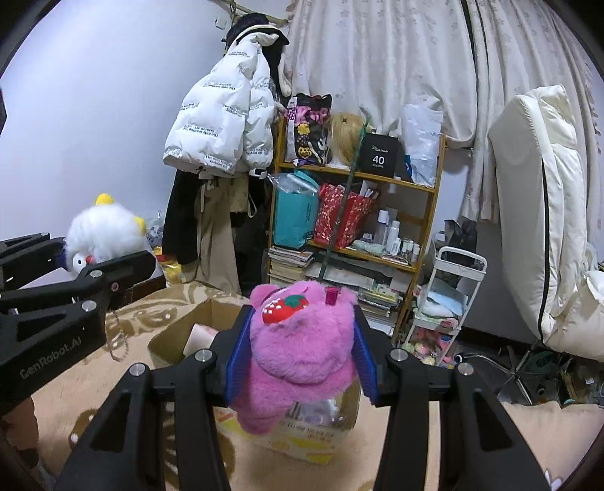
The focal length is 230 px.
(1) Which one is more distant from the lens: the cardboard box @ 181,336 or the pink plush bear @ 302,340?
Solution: the cardboard box
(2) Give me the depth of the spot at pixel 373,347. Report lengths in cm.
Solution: 8.0 centimetres
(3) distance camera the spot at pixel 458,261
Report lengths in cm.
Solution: 64.2 centimetres
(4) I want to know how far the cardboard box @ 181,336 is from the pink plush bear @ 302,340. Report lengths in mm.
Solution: 268 millimetres
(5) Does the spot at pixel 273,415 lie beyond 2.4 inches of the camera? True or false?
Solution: true
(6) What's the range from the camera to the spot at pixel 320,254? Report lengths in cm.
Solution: 106.6 centimetres
